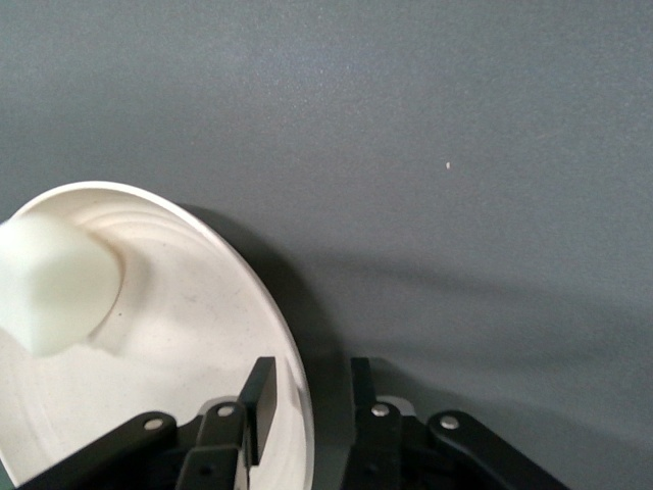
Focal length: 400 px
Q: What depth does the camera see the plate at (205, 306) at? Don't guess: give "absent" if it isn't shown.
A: 17.6cm or so.
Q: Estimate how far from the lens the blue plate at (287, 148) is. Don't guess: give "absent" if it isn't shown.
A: absent
